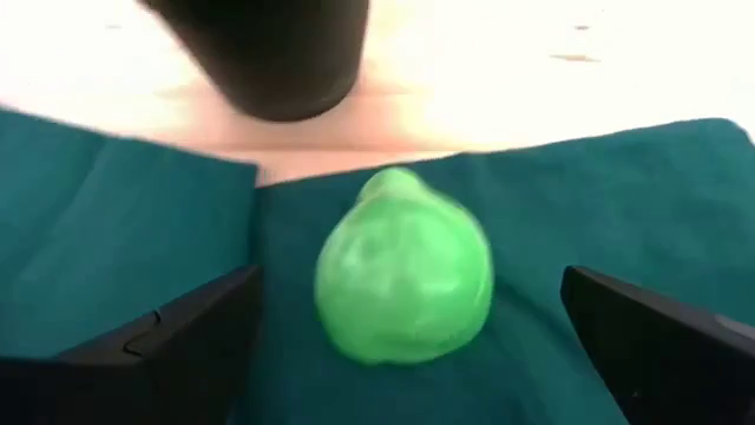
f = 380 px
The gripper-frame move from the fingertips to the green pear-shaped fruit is 0.1 inches to the left, 0.4 inches up and 0.3 inches back.
